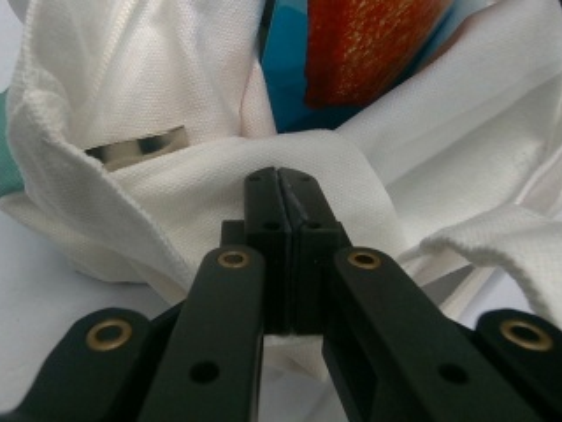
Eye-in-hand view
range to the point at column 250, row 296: 6.7 centimeters
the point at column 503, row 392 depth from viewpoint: 5.4 centimeters
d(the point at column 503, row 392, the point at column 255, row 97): 12.0 centimeters
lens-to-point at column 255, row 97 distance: 14.4 centimeters
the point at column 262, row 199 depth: 9.6 centimeters
